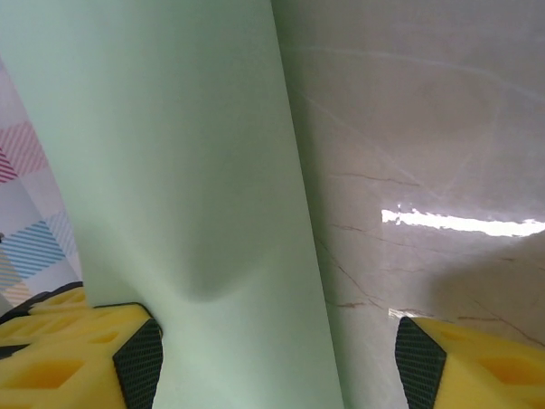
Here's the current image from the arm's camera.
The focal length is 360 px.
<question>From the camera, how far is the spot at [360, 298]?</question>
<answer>11.2cm.</answer>
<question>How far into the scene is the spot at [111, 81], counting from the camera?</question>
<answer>7.2cm.</answer>
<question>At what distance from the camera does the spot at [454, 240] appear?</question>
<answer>7.9cm.</answer>
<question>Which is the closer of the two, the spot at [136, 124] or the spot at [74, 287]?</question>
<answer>The spot at [136, 124].</answer>
